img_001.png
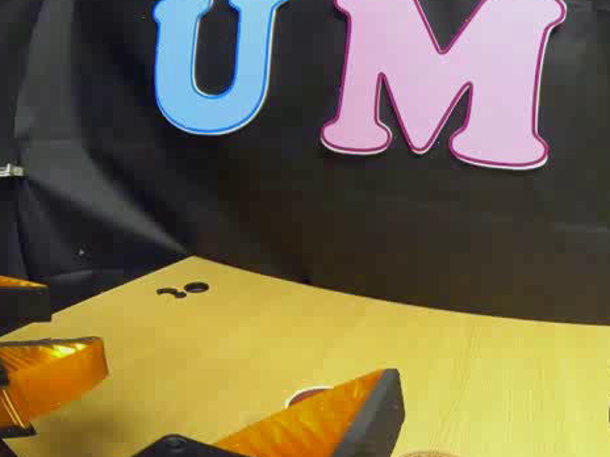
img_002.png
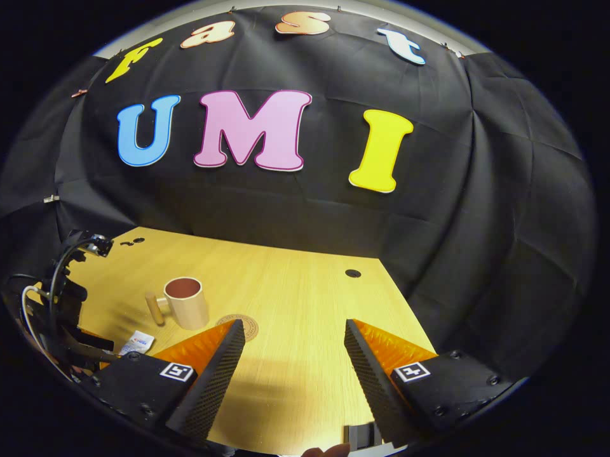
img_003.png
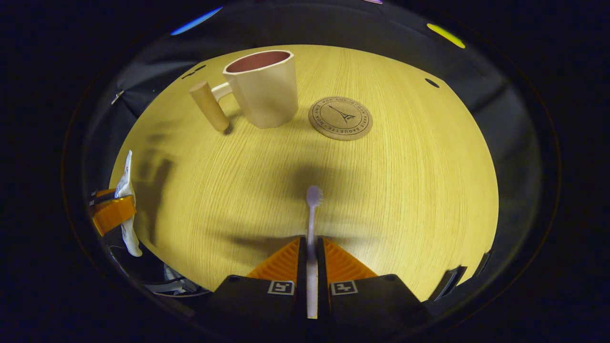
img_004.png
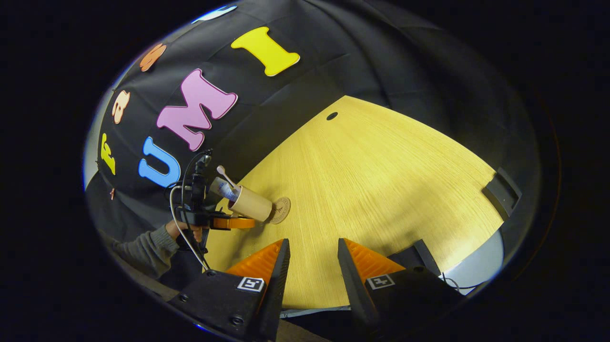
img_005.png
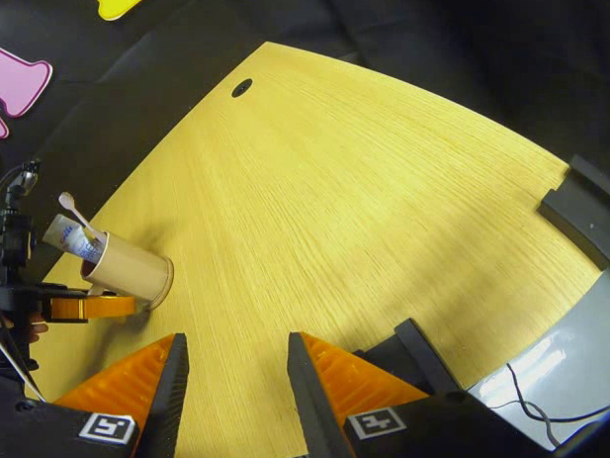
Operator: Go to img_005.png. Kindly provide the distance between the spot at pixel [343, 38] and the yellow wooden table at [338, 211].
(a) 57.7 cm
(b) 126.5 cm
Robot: a
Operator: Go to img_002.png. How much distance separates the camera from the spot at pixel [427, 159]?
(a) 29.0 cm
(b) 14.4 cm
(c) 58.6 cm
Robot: c
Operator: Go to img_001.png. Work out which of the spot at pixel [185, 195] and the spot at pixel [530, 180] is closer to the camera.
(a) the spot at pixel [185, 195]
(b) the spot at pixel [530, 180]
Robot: b
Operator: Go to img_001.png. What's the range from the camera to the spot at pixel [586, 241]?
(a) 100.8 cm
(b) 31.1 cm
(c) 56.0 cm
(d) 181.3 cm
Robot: c
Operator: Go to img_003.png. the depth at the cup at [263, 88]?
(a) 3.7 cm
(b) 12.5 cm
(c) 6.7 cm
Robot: b
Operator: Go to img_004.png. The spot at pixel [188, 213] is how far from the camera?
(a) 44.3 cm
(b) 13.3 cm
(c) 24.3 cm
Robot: c
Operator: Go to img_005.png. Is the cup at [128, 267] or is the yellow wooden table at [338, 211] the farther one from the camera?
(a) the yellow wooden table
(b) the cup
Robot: b
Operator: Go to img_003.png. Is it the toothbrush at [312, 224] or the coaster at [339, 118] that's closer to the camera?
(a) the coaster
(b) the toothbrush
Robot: b
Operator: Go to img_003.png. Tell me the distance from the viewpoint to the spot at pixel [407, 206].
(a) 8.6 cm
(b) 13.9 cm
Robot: b
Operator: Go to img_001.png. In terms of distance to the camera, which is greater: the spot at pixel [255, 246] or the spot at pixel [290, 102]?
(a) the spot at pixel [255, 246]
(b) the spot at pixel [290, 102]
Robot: a
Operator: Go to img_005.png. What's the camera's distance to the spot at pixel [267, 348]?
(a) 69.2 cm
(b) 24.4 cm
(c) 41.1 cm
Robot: b
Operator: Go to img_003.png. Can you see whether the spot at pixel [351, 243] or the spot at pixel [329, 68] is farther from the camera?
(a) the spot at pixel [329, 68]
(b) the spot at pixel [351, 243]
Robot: a
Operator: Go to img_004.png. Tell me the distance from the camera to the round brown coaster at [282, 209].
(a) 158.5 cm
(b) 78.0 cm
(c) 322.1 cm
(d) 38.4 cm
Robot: d
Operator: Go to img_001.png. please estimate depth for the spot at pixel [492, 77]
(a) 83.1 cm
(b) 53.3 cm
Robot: b
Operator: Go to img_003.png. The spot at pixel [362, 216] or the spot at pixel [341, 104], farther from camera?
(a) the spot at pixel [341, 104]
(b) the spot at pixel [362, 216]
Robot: a
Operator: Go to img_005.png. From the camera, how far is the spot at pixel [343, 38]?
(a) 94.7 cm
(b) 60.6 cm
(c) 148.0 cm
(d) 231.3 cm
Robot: b
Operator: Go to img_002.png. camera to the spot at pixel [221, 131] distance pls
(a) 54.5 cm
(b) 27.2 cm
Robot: a
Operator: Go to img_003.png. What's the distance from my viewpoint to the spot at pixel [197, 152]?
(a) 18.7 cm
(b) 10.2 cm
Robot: a
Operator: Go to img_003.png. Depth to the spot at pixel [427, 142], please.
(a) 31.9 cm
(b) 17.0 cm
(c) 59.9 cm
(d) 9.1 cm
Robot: b
